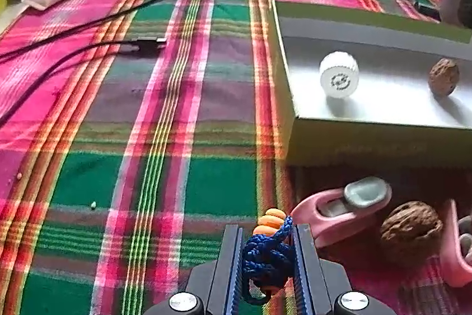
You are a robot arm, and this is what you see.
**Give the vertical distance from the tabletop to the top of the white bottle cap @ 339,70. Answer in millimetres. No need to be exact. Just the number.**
29

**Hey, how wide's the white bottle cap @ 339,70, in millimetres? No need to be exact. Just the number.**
26

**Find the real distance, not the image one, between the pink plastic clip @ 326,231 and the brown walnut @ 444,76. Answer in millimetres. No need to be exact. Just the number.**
171

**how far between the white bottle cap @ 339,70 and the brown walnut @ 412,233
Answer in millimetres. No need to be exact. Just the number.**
119

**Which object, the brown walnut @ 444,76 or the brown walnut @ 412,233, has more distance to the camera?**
brown walnut @ 444,76

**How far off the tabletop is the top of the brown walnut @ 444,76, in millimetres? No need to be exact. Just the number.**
30

